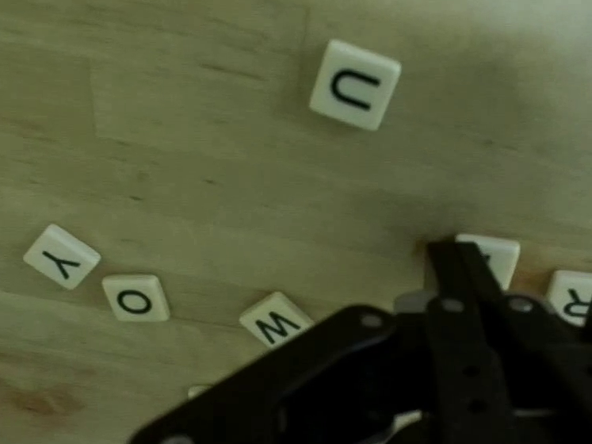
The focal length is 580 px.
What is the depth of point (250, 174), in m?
0.167
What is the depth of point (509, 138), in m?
0.153
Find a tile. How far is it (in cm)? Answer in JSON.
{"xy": [359, 74], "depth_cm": 14.2}
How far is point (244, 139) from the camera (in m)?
0.161
